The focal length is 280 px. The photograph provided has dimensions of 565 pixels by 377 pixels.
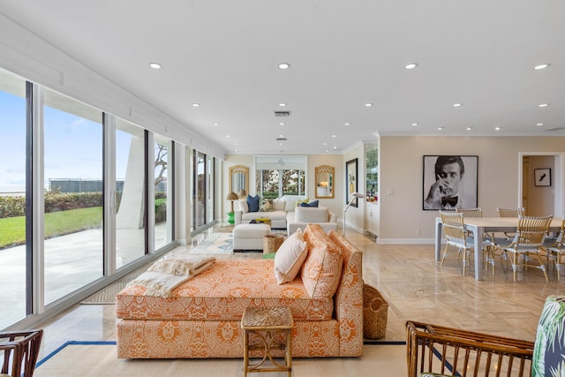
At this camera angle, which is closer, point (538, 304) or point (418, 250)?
point (538, 304)

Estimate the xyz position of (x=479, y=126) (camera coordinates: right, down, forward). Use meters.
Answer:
(4.01, -1.26, 5.71)

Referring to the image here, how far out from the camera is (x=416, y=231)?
21.0 ft

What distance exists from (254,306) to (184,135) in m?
4.63

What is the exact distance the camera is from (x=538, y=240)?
4.01 metres

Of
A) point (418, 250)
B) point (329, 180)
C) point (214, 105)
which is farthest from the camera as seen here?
point (329, 180)

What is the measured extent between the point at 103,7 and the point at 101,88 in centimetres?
154

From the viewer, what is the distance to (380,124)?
5625 mm

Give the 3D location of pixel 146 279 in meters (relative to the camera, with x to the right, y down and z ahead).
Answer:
(-1.09, 0.73, 2.26)

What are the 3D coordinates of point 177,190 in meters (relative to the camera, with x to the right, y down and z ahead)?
(-2.27, 0.04, 6.09)

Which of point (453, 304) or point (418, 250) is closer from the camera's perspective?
point (453, 304)

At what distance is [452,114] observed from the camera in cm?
475

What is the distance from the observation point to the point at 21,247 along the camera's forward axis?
98.2 inches

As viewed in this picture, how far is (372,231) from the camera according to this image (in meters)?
7.23

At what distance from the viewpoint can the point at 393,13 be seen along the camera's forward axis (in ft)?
6.48

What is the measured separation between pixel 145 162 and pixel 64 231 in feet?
6.38

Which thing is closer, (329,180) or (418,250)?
(418,250)

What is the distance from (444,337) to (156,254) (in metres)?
4.86

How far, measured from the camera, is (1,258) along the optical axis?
2.34 metres

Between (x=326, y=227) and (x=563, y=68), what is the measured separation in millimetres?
3992

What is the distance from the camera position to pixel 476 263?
4.00m

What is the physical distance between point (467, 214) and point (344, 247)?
13.5 ft

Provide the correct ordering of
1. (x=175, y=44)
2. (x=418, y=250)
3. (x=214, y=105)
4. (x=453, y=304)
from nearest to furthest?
(x=175, y=44) → (x=453, y=304) → (x=214, y=105) → (x=418, y=250)
